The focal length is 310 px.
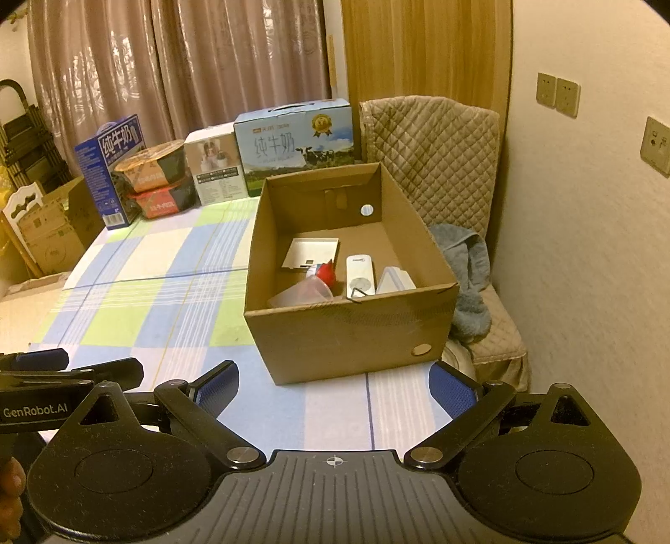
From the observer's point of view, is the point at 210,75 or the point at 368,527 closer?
the point at 368,527

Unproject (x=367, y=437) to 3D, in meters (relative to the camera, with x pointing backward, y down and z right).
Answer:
(-0.317, 0.162, 0.037)

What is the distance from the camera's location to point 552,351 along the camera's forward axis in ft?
2.410

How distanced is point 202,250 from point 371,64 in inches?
25.10

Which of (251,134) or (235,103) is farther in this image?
(235,103)

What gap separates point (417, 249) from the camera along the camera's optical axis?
0.413 meters

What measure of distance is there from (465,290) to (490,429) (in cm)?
81.3

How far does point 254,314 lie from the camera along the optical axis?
11.38 inches

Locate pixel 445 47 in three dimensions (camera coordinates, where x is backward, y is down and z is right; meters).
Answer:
(-0.632, -0.664, 0.308)

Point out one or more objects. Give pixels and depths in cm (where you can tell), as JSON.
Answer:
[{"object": "flat white tray", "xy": [311, 253], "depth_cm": 55.4}, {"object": "grey towel", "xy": [469, 276], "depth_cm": 89.9}, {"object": "clear plastic container", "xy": [302, 295]}, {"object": "quilted chair", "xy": [440, 168], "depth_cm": 82.3}, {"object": "cardboard box", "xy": [348, 335], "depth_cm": 31.9}]

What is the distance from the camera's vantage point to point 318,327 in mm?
306

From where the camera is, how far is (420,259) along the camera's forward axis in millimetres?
407

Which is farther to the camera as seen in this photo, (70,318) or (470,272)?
(470,272)

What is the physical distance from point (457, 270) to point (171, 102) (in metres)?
1.575

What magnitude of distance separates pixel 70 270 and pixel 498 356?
1.801 metres

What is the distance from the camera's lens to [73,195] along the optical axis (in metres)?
1.006

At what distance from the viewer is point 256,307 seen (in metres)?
0.341

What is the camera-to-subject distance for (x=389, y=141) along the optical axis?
2.568 feet
